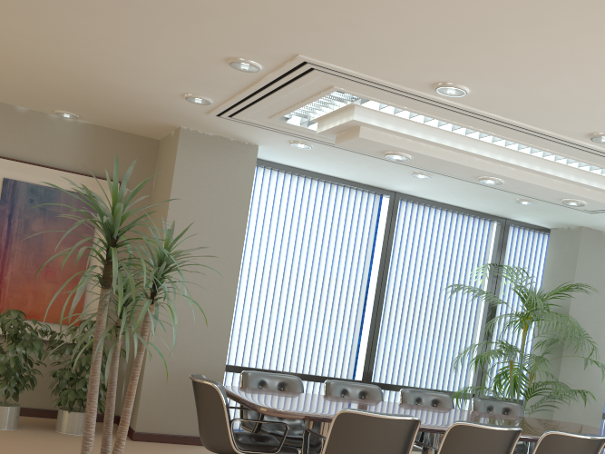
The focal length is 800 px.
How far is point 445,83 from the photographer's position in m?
5.26

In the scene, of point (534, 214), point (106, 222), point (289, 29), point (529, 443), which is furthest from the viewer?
point (534, 214)

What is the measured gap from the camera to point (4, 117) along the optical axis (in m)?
8.24

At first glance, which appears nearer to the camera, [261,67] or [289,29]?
[289,29]

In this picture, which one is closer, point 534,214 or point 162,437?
point 162,437

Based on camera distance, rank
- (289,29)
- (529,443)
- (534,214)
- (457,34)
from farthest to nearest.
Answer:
(534,214), (529,443), (289,29), (457,34)

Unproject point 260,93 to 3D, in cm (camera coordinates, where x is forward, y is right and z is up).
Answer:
(621, -30, 99)

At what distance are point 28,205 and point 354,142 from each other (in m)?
3.60

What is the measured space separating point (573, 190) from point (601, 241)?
10.1 ft

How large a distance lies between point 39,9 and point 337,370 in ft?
17.6

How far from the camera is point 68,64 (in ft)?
21.1

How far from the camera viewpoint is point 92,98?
7.41 m

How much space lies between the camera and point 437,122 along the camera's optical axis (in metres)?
6.37

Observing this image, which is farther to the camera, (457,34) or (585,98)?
(585,98)

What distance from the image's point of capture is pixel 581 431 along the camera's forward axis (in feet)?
23.5

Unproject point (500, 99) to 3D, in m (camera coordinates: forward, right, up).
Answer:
(5.39, 1.31, 0.84)

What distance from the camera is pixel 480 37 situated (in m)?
4.41

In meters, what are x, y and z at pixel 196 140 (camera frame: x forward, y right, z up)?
(7.98, -1.01, 0.82)

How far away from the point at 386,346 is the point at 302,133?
3281mm

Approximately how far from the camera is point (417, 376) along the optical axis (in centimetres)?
963

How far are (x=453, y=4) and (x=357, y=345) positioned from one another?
5.90m

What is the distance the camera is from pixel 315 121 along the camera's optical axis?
6836 mm

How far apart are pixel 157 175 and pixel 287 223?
1.51 meters
